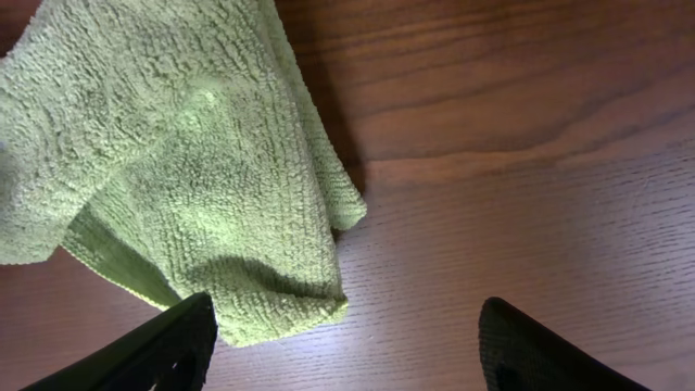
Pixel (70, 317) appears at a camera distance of 23 cm.
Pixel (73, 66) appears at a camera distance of 13 cm.
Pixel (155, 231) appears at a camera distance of 17 cm.
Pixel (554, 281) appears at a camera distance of 23 cm.
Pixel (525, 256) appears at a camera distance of 23 cm.
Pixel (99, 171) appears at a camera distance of 14 cm.
